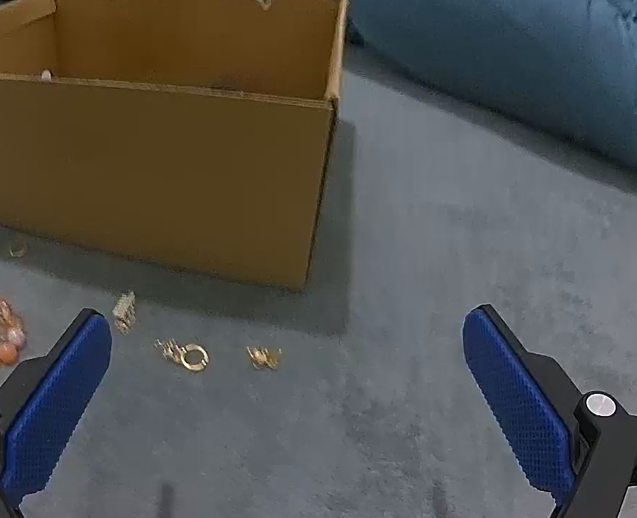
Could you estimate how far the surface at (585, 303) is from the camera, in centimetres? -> About 25.3 cm from the camera.
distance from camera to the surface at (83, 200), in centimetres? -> The depth is 20.4 cm.
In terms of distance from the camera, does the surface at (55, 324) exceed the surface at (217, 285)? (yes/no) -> No
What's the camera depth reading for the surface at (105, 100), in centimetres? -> It's 15.9 cm away.
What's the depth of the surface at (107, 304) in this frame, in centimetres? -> 20.9 cm from the camera.
